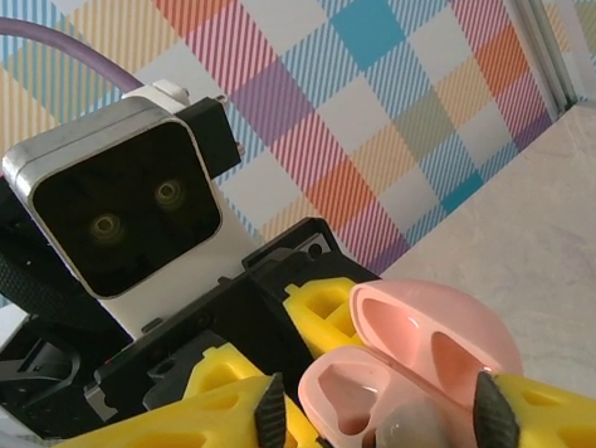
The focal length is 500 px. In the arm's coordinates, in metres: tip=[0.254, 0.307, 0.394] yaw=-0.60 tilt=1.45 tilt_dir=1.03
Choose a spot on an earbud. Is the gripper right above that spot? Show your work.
Earbud: at (413, 439)
Going straight down, the gripper lands at: (398, 421)
Gap right in the image ≈ 0.002 m
Gap up in the image ≈ -0.005 m
Image right, in the arm's axes = (cos(yaw), sin(yaw)) = (cos(-0.60), sin(-0.60)) = (0.825, -0.565)
Image up, in the arm's axes = (-sin(yaw), cos(yaw)) = (0.565, 0.825)
Move = gap right · image right + gap up · image up = 0.002 · (0.825, -0.565) + (-0.005) · (0.565, 0.825) = (-0.001, -0.005) m
New position = tip + move = (0.254, 0.307) + (-0.001, -0.005) = (0.253, 0.302) m
Length of the move = √((-0.001)² + (-0.005)²) = 0.005 m
Lined up (within 0.02 m)? 0.005 < 0.02, so yes
